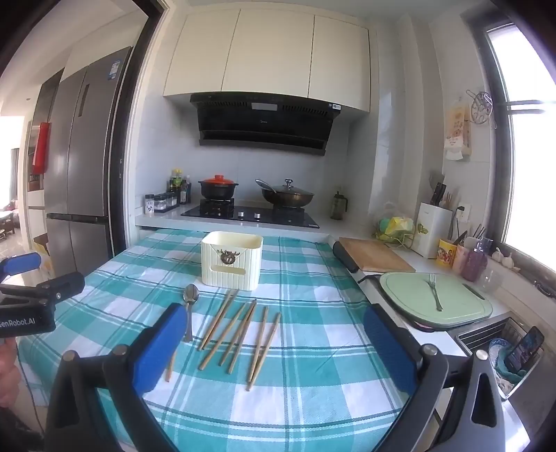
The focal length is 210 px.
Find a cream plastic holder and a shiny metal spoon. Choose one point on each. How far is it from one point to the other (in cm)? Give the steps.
Cream plastic holder: pixel (230, 256), depth ≈ 54.5 cm
Shiny metal spoon: pixel (191, 292), depth ≈ 50.1 cm
Gap in the image plane ≈ 13.0 cm
Depth gap = 54.5 - 50.1 = 4.4 cm
Total distance = √(gap in the image plane² + depth gap²) = √(13.0² + 4.4²) = 13.7 cm
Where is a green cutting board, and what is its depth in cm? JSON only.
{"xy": [410, 291], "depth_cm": 48.3}
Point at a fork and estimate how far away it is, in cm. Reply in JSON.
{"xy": [431, 281], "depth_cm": 53.0}
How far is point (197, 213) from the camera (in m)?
1.155
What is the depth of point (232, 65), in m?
0.925
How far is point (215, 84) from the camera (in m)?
0.962
